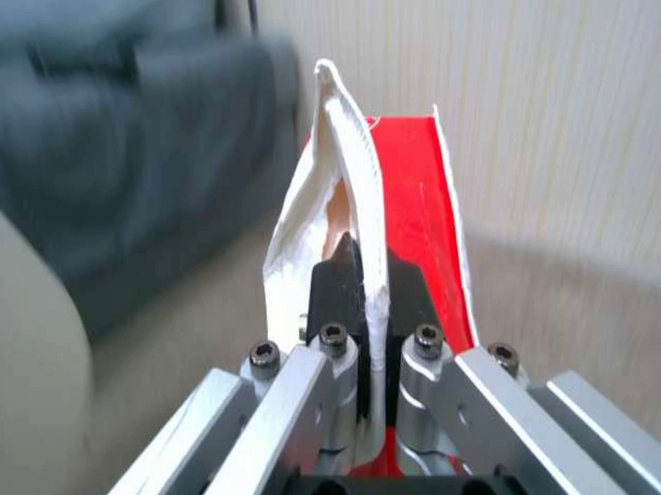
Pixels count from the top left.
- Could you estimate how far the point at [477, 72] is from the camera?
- approx. 23.6 inches
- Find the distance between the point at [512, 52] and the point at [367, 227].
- approx. 23.5 inches
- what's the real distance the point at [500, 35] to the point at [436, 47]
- approx. 4.3 inches
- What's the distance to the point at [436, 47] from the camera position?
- approx. 25.2 inches
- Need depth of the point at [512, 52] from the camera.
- approx. 22.6 inches
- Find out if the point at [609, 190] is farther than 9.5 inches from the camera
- yes
